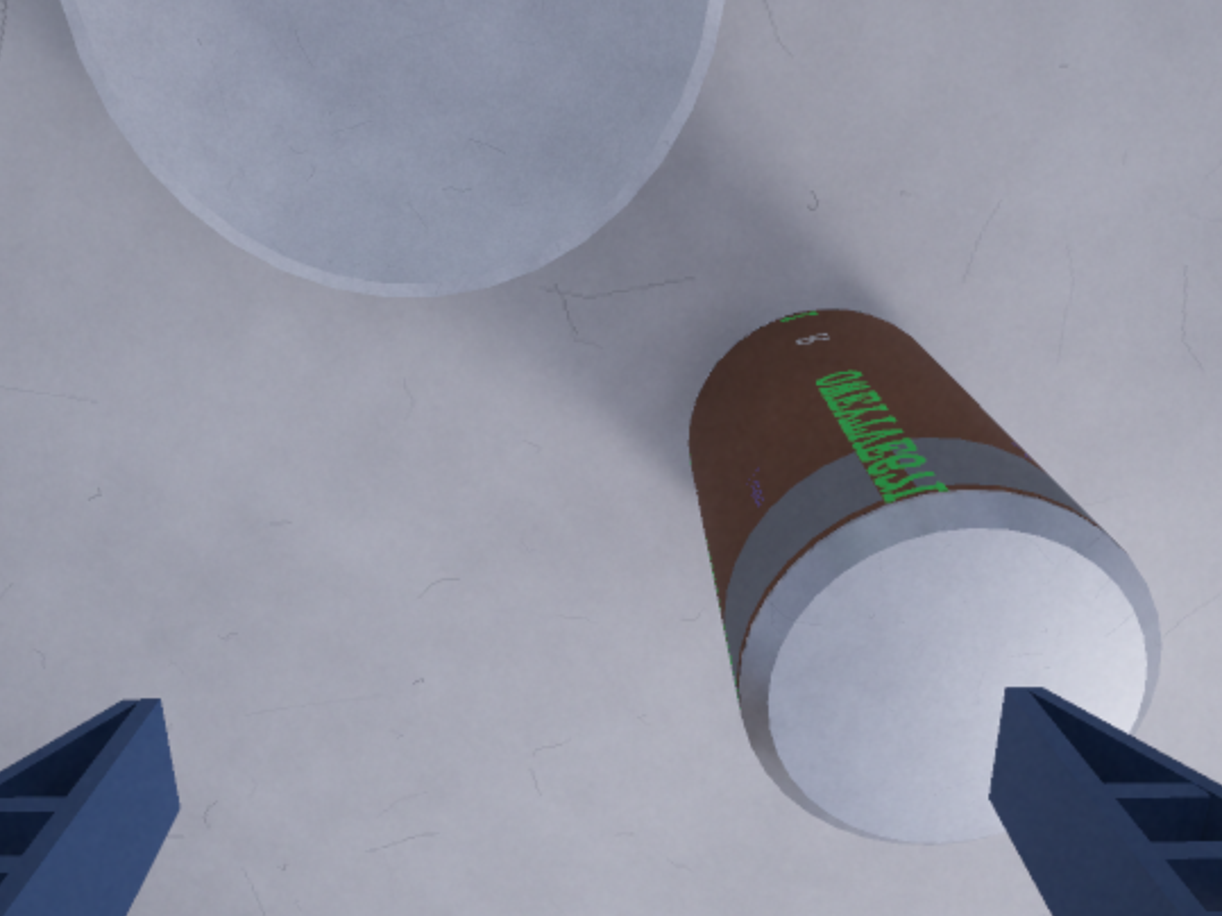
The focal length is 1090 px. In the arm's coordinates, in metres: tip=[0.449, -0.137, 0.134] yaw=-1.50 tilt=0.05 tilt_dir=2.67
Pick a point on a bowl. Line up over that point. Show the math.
Bowl: at (397, 71)
Spot straight below the gripper: (595, 284)
Gap right in the picture ≈ -0.044 m
Gap up in the picture ≈ 0.049 m
Picture right, in the arm's axes = (cos(yaw), sin(yaw)) = (cos(-1.50), sin(-1.50)) = (0.071, -0.997)
Picture up, in the arm's axes = (-sin(yaw), cos(yaw)) = (0.997, 0.071)
Move = gap right × picture right + gap up × picture up = -0.044 × (0.071, -0.997) + 0.049 × (0.997, 0.071) = (0.046, 0.047) m
New position = tip + move = (0.449, -0.137) + (0.046, 0.047) = (0.495, -0.090) m
Length of the move = √(0.046² + 0.047²) = 0.066 m
Lined up already (within 0.02 m)? 0.066 ≥ 0.02, so no
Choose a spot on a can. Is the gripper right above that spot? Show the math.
Can: at (896, 577)
Spot straight below the gripper: (595, 284)
Gap right in the picture ≈ 0.046 m
Gap up in the picture ≈ -0.017 m
Picture right, in the arm's axes = (cos(yaw), sin(yaw)) = (cos(-1.50), sin(-1.50)) = (0.071, -0.997)
Picture up, in the arm's axes = (-sin(yaw), cos(yaw)) = (0.997, 0.071)
Move = gap right × picture right + gap up × picture up = 0.046 × (0.071, -0.997) + (-0.017) × (0.997, 0.071) = (-0.014, -0.047) m
New position = tip + move = (0.449, -0.137) + (-0.014, -0.047) = (0.435, -0.184) m
Length of the move = √((-0.014)² + (-0.047)²) = 0.049 m
Lined up (within 0.02 m)? 0.049 ≥ 0.02, so no
